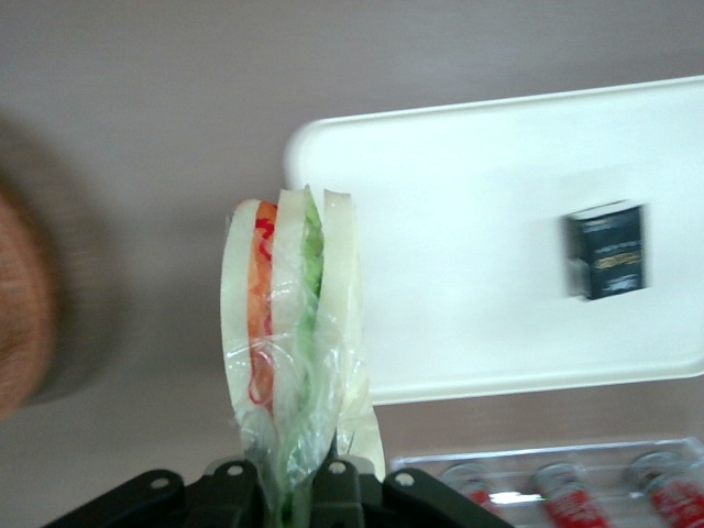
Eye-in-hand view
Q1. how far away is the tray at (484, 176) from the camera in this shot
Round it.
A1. 14 inches

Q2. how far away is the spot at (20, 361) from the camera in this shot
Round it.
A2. 15 inches

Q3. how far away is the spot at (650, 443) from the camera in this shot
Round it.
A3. 17 inches

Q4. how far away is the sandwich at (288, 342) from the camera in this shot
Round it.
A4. 5 inches

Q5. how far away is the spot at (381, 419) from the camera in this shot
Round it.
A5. 17 inches

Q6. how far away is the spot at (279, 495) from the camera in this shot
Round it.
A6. 4 inches

